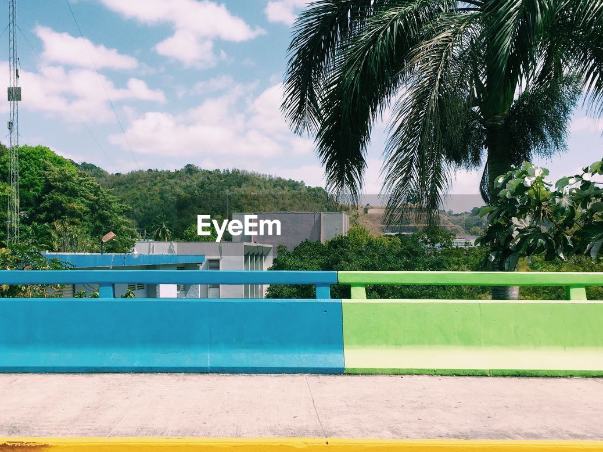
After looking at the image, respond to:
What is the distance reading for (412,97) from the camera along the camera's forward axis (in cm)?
962

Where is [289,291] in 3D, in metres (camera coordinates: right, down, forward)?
(-0.35, 1.83, 17.00)

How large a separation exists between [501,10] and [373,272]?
4916 mm

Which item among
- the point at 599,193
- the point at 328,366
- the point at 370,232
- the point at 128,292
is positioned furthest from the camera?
the point at 370,232

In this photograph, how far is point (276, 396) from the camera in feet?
18.1

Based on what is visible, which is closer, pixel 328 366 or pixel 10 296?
pixel 328 366

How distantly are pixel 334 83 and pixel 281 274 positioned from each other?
223 inches

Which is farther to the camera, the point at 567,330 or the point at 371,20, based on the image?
the point at 371,20

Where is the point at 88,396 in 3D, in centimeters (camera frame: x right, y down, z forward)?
(-192, 154, 545)

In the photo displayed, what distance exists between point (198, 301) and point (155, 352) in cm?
70

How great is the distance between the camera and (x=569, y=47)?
1107 cm

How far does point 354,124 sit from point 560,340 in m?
5.71

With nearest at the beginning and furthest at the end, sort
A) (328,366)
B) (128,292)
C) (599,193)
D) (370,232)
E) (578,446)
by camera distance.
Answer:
(578,446)
(328,366)
(599,193)
(128,292)
(370,232)

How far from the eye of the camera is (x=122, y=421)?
474cm

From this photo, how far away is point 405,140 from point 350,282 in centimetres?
399

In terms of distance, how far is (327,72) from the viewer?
11656mm

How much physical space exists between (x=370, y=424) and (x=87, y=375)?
3117 mm

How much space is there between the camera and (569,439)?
14.7 feet

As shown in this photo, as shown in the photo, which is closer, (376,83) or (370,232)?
(376,83)

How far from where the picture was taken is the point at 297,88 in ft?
38.5

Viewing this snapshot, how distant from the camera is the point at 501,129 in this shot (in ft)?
37.1

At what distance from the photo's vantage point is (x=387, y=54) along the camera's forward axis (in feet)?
33.8

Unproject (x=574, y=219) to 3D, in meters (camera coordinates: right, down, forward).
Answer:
(4.28, -0.10, 9.58)
